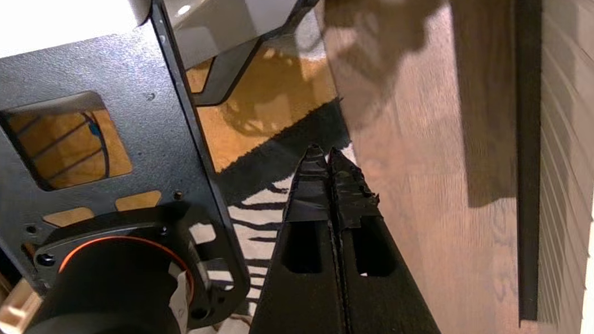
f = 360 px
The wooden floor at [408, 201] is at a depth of 66.9 centimeters.
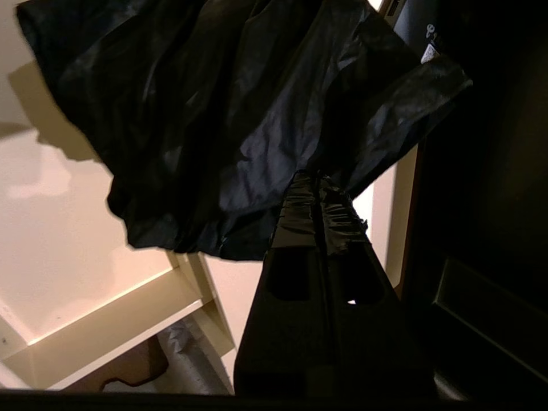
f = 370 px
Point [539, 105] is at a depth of 39.5 centimeters.
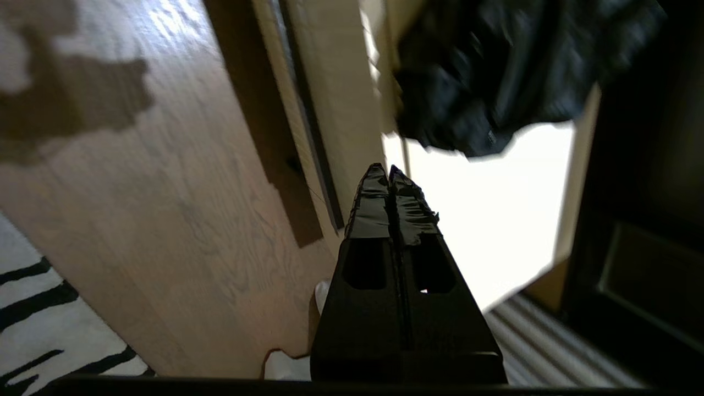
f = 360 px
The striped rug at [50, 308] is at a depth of 61.0 centimeters.
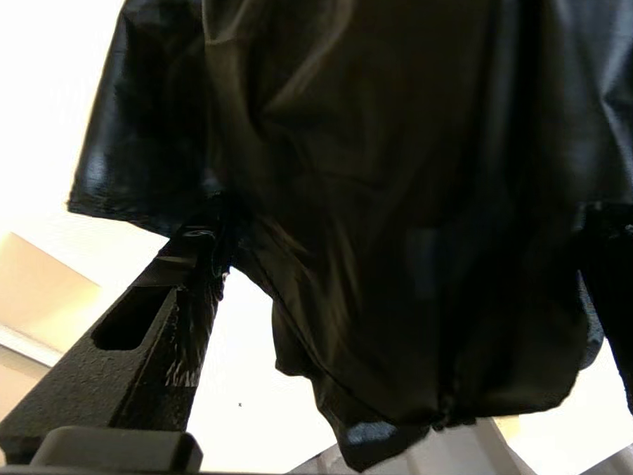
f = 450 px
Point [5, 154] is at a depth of 26.2 centimeters.
